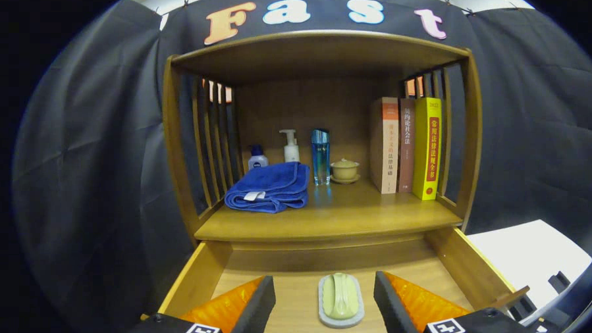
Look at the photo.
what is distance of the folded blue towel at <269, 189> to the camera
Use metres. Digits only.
0.477

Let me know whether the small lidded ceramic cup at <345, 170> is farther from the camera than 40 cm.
yes

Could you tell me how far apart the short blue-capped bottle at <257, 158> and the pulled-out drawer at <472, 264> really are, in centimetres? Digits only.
63.6

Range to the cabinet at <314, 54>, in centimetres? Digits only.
39.0

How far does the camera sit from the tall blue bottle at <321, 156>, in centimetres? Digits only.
63.0

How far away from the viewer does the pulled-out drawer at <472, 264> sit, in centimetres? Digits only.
24.9

